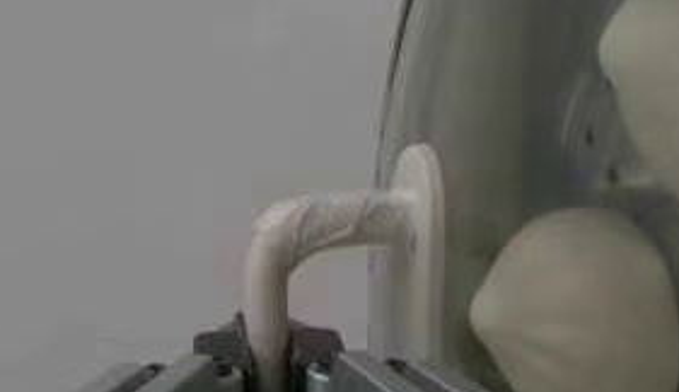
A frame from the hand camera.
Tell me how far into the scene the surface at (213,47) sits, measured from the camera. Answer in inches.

19.5 in

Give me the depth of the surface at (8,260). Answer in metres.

0.464 m

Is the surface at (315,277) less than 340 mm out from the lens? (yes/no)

no

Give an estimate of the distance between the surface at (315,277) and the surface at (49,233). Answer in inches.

6.7 in

